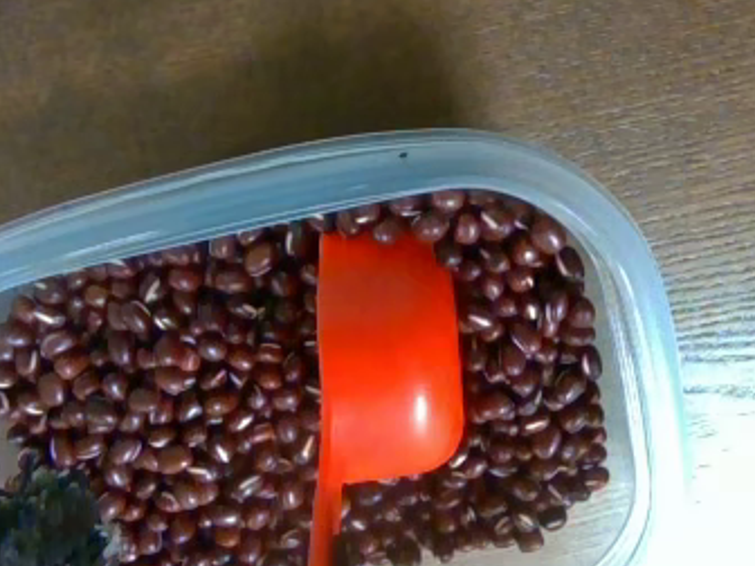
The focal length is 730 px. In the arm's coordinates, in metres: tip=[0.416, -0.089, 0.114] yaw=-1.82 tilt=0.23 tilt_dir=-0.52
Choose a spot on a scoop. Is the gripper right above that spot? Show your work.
Scoop: at (389, 369)
Going straight down, the gripper lands at: (445, 362)
Error right in the picture ~ -0.011 m
Error up in the picture ~ 0.000 m
Picture right, in the arm's axes = (cos(yaw), sin(yaw)) = (cos(-1.82), sin(-1.82)) = (-0.247, -0.969)
Picture up, in the arm's axes = (-sin(yaw), cos(yaw)) = (0.969, -0.247)
Move = error right * picture right + error up * picture up = -0.011 * (-0.247, -0.969) + 0.000 * (0.969, -0.247) = (0.003, 0.011) m
New position = tip + move = (0.416, -0.089) + (0.003, 0.011) = (0.419, -0.078) m
Length of the move = sqrt(0.003**2 + 0.011**2) = 0.011 m
Lined up (within 0.02 m)? 0.011 < 0.02, so yes
